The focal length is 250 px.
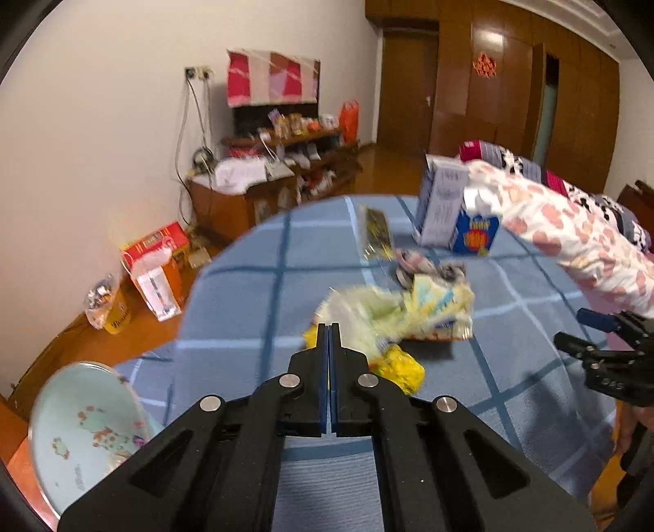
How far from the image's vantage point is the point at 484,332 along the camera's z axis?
9.32 inches

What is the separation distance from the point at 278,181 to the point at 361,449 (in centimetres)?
135.8

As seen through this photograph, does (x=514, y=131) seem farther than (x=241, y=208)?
Yes

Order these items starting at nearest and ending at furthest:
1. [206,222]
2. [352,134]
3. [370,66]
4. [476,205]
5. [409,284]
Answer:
1. [409,284]
2. [476,205]
3. [206,222]
4. [352,134]
5. [370,66]

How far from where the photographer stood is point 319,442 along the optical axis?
6.04 inches

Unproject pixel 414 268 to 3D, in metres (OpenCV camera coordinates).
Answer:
(0.099, 0.000, 0.278)

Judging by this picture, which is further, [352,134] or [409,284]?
[352,134]

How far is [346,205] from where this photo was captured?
44.4cm

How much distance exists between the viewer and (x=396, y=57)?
9.034 feet

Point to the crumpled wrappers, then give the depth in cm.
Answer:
[402, 315], 20.1 cm

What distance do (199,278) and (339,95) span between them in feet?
9.515

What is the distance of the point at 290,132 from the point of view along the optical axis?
52.35 inches

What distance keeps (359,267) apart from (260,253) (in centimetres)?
13.1

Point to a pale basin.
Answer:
(85, 429)

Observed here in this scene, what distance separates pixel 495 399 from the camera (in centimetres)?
17.3

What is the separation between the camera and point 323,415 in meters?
0.064

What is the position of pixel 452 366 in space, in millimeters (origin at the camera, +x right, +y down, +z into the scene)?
(120, 93, 208)

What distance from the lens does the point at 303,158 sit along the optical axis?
1.448m

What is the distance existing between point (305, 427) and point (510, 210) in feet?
2.912
